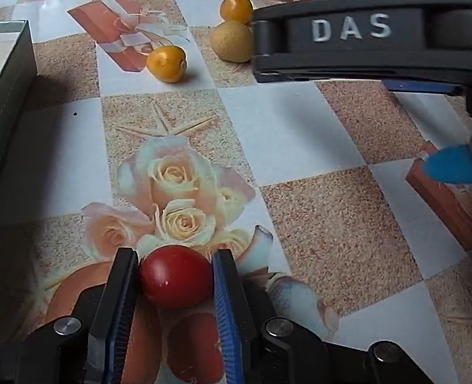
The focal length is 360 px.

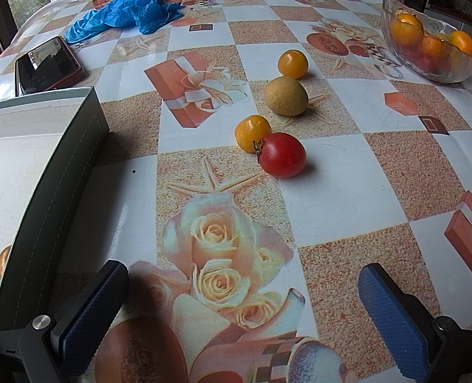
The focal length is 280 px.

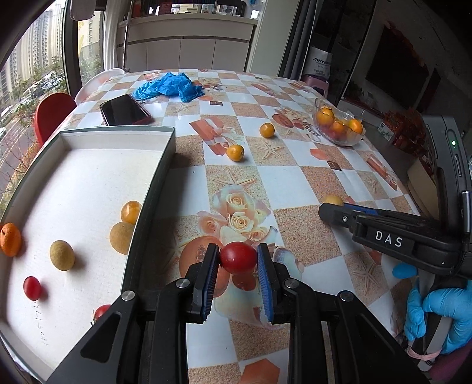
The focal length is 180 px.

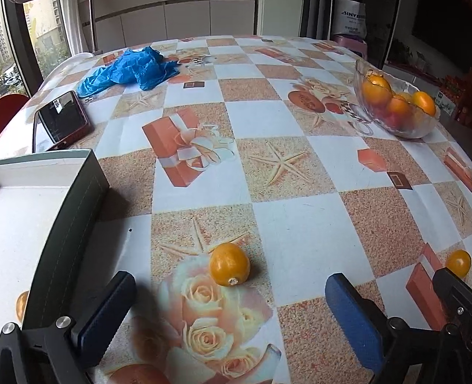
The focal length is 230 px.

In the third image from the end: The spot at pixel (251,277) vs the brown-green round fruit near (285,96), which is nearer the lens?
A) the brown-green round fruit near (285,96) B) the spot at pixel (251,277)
B
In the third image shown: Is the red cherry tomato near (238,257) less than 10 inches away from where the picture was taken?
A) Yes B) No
A
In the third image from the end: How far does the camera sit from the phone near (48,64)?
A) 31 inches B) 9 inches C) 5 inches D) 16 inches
B
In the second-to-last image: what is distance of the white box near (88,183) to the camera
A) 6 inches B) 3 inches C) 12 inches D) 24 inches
A
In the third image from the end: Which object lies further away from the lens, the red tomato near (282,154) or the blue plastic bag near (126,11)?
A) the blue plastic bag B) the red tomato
A
